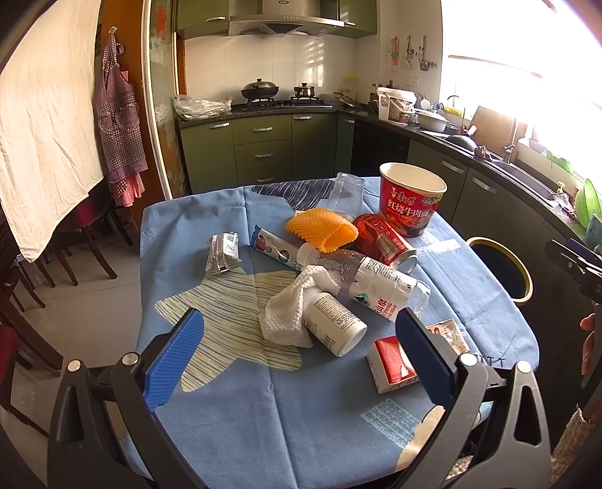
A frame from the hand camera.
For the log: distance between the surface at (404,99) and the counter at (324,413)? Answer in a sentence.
The distance from the surface at (404,99) to the counter at (324,413) is 148 centimetres.

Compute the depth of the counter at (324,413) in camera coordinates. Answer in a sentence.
The counter at (324,413) is at a depth of 19 centimetres.

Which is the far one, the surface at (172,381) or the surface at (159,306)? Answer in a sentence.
Of the surface at (172,381) and the surface at (159,306), the more distant from the viewpoint is the surface at (159,306).

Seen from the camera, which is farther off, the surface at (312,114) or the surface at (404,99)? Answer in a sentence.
Between the surface at (404,99) and the surface at (312,114), the one that lies farther from the camera is the surface at (312,114).

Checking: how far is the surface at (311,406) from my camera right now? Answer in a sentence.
The camera sees the surface at (311,406) at a depth of 20 centimetres.

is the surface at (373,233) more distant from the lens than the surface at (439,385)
yes

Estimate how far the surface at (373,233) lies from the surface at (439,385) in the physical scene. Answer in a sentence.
The distance of the surface at (439,385) from the surface at (373,233) is about 28 centimetres.

